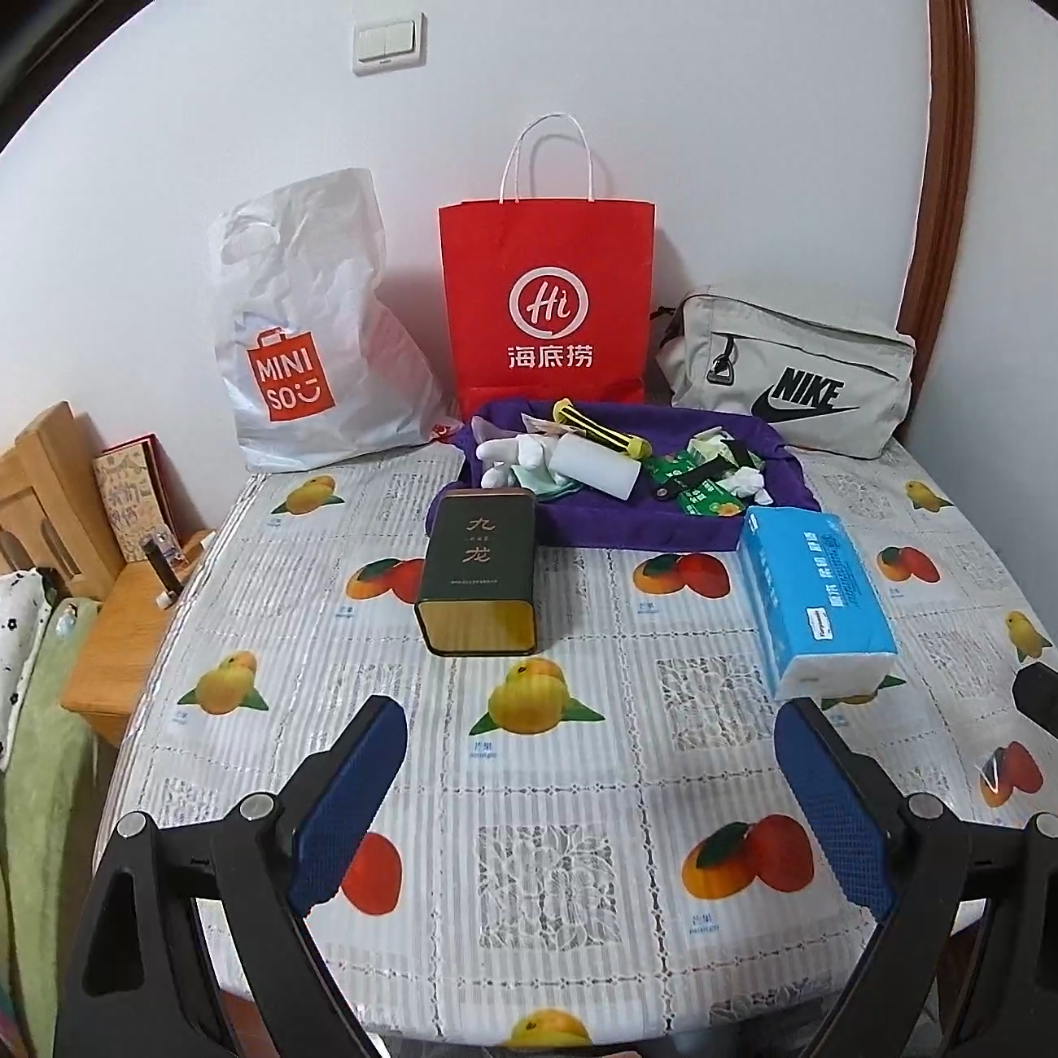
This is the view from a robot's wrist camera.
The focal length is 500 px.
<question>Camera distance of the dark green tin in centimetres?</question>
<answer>32.0 cm</answer>
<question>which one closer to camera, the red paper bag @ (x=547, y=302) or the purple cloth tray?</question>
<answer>the purple cloth tray</answer>
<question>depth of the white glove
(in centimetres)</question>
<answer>46.1 cm</answer>
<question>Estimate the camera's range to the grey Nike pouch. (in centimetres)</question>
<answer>54.0 cm</answer>
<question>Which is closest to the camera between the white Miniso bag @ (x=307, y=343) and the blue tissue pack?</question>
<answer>the blue tissue pack</answer>
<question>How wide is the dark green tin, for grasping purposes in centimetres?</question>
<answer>7.6 cm</answer>
